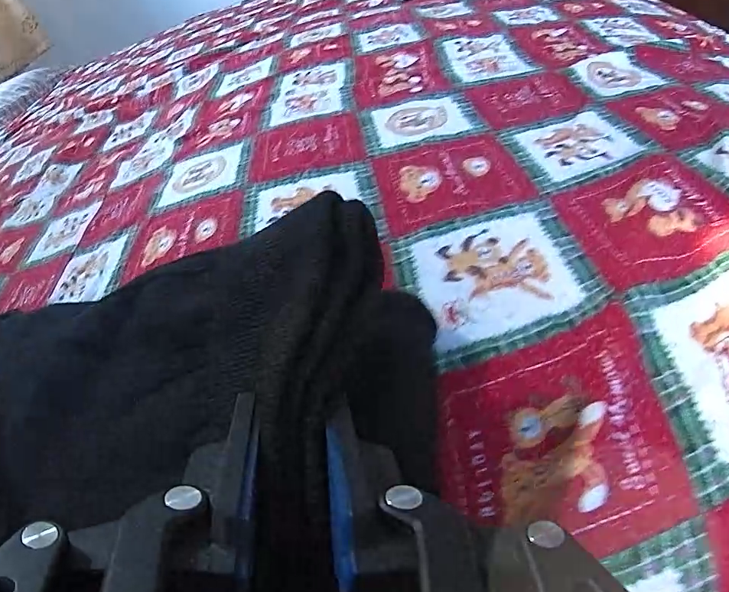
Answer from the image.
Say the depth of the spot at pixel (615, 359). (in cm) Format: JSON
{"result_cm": 16.2}

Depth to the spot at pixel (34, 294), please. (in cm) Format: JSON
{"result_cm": 33.3}

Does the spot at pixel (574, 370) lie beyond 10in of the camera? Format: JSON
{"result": false}

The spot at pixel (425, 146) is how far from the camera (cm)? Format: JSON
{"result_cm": 33.2}

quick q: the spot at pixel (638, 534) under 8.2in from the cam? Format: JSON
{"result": true}

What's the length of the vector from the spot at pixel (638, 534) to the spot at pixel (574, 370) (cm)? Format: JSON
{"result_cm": 7.1}

